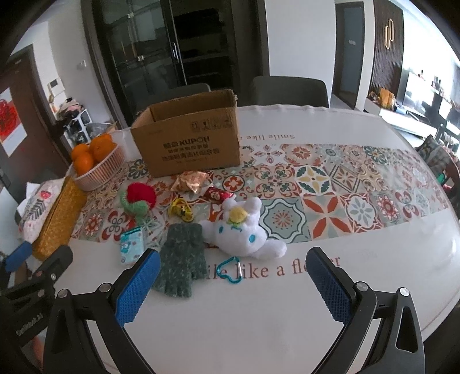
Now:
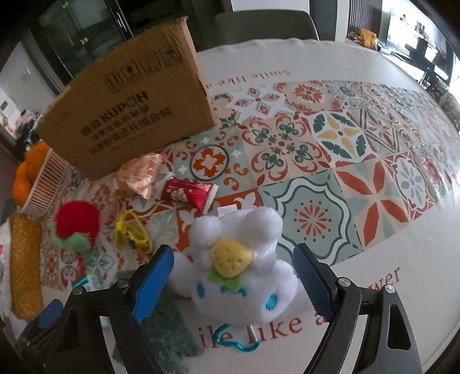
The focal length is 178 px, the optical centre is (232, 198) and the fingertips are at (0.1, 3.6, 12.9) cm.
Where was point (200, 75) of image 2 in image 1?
[238, 135]
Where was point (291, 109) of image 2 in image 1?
[286, 162]
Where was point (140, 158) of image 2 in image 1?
[195, 172]
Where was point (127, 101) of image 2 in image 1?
[197, 138]
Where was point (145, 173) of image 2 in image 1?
[197, 180]
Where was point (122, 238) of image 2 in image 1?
[174, 210]
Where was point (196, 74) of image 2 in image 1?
[236, 135]
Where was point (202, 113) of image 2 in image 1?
[235, 156]
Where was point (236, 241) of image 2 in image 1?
[242, 208]
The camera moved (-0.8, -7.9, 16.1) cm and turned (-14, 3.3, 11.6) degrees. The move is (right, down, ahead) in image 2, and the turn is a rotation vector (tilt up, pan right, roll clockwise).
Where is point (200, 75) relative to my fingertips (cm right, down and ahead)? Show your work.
Same point in image 1: (238, 135)
Lens distortion: too large to triangulate
Depth ≈ 15.8 cm
Right of the camera ≈ -3.5 cm
Down from the camera ≈ -13.4 cm
Offset = (right, down, depth) − fingertips = (-3.5, -13.4, 15.8) − (0.1, 3.6, 12.9) = (-3.6, -17.0, 2.9) cm
Between the fingers? no
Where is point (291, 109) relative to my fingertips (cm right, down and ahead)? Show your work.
Same point in image 1: (286, 162)
Lens distortion: too large to triangulate
Depth ≈ 23.0 cm
Right of the camera ≈ 8.7 cm
Down from the camera ≈ -13.1 cm
Offset = (right, down, depth) − fingertips = (8.7, -13.1, 23.0) − (0.1, 3.6, 12.9) = (8.6, -16.7, 10.1) cm
Between the fingers? no
